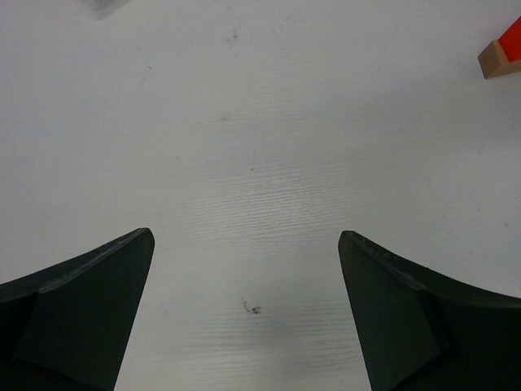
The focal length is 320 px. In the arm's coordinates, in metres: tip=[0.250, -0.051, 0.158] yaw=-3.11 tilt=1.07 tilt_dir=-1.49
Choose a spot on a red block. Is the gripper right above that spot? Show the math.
Red block: pixel (507, 41)
Where the gripper would land: (266, 248)
Error right in the image ≈ 0.208 m
Error up in the image ≈ 0.173 m
Image right, in the arm's axes = (cos(yaw), sin(yaw)) = (cos(-3.11), sin(-3.11)) = (-1.000, -0.032)
Image up, in the arm's axes = (-sin(yaw), cos(yaw)) = (0.032, -1.000)
Move = error right × image right + error up × image up = 0.208 × (-1.000, -0.032) + 0.173 × (0.032, -1.000) = (-0.202, -0.180) m
New position = tip + move = (0.250, -0.051) + (-0.202, -0.180) = (0.048, -0.231) m
Length of the move = √((-0.202)² + (-0.180)²) = 0.271 m
Lined up (within 0.02 m)? 0.271 ≥ 0.02, so no
